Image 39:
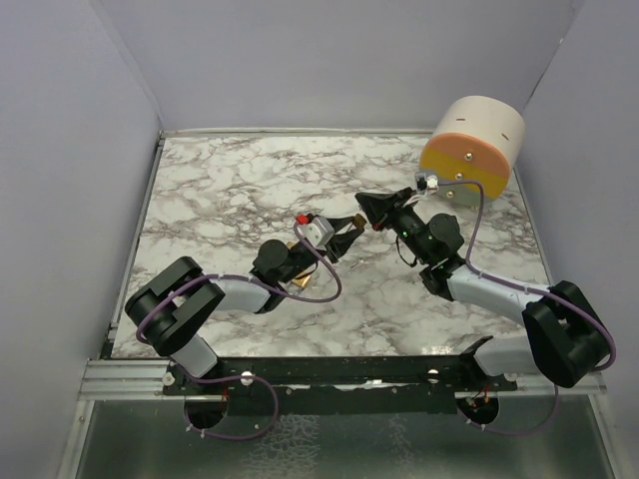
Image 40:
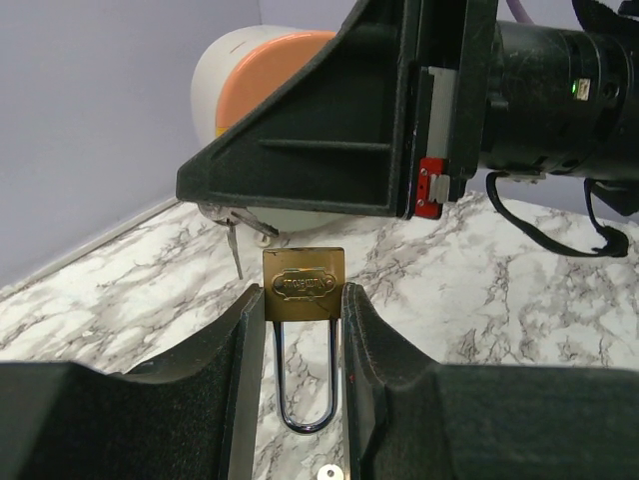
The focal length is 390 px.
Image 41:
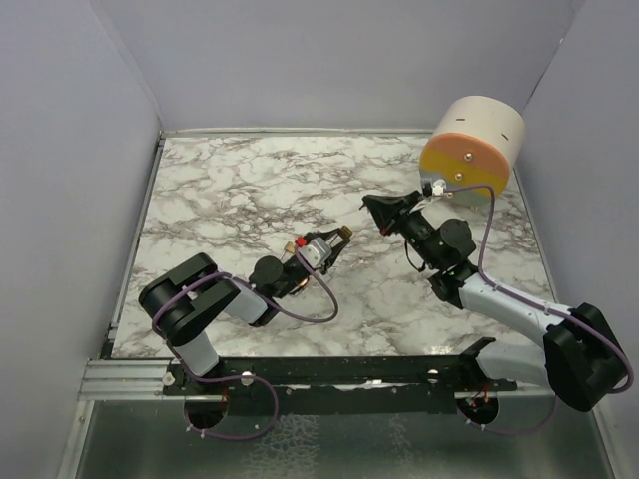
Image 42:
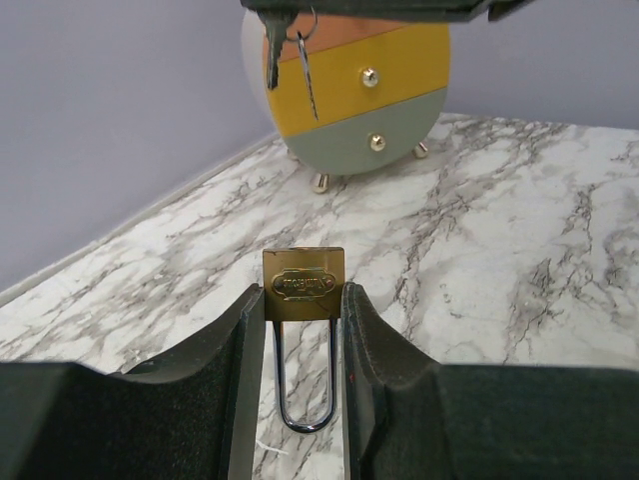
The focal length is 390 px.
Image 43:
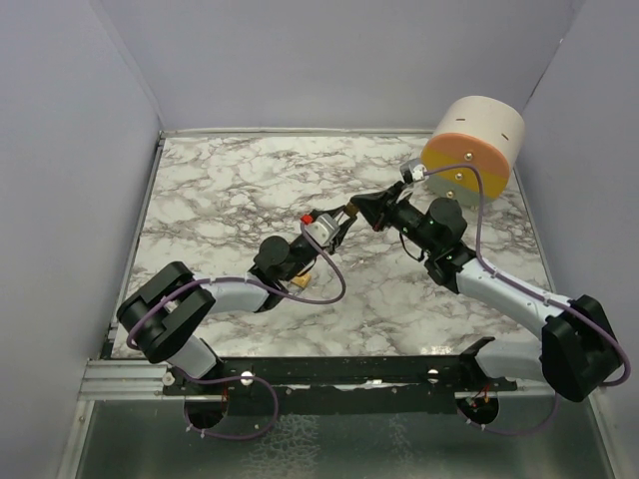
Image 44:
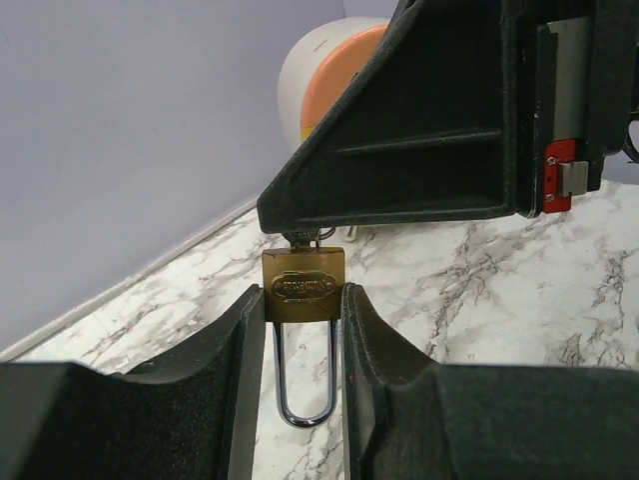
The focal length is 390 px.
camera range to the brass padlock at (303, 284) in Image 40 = 6 in.
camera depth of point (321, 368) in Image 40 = 3 in.
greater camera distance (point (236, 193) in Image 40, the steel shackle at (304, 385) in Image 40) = Point (236, 193) in Image 40.
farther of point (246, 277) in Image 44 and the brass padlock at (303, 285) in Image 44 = Point (246, 277) in Image 44.
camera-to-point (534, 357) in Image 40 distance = 14 in.
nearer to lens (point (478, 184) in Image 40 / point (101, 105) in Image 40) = Point (101, 105) in Image 40.
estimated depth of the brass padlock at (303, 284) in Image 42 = 6 in.
